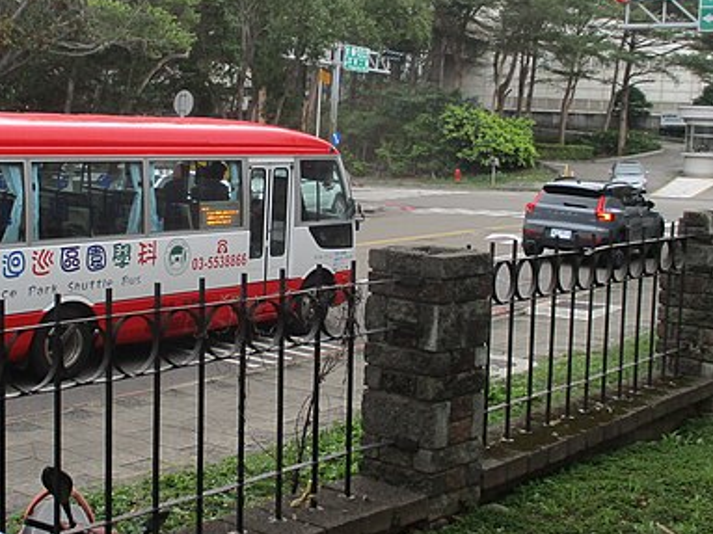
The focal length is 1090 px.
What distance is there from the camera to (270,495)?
568cm

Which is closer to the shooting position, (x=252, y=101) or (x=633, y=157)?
(x=252, y=101)

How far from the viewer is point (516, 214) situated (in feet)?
108

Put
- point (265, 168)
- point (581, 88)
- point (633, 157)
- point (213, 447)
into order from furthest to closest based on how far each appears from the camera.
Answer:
point (581, 88) → point (633, 157) → point (265, 168) → point (213, 447)

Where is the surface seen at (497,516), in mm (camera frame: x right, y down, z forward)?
(716, 1274, 5736)

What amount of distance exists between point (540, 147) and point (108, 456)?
5618cm

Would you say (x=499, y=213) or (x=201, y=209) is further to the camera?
(x=499, y=213)

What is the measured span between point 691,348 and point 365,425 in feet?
11.6

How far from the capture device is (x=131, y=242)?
424 inches

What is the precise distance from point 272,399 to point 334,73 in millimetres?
28454

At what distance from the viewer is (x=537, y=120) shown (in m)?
72.7

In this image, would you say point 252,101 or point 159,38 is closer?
point 159,38

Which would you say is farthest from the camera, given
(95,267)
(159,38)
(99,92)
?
(99,92)

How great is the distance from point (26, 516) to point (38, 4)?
19.5m

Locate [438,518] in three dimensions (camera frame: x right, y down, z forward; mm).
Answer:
(396, 1233, 5488)

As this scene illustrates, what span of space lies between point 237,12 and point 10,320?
22.6 meters

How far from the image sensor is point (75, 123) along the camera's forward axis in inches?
409

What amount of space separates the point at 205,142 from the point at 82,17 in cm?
1277

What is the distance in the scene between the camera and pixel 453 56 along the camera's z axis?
5771cm

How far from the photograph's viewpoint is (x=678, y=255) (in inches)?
320

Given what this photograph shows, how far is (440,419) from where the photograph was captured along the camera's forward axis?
537cm

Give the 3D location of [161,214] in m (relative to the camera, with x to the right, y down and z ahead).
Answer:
(-2.03, -0.54, 11.13)

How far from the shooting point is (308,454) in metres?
6.19
